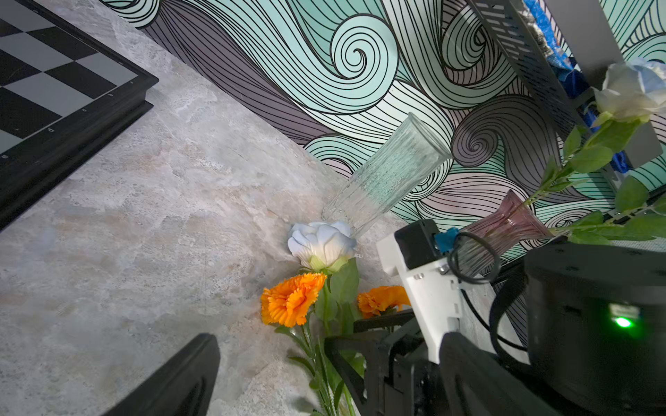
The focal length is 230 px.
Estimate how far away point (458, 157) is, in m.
0.56
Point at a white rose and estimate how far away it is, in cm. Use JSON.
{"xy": [320, 243], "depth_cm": 27.4}
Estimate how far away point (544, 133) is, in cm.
51.6
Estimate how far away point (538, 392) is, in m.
0.13
